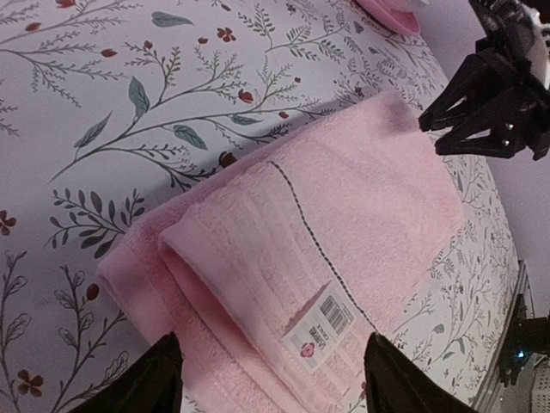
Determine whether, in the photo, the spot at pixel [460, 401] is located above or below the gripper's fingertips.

Below.

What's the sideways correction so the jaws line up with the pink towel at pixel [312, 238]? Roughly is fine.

2 cm to the right.

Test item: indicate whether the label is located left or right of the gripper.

Right.

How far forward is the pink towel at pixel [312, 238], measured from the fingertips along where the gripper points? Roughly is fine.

8 cm.

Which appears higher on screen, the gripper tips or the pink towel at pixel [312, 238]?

The pink towel at pixel [312, 238].

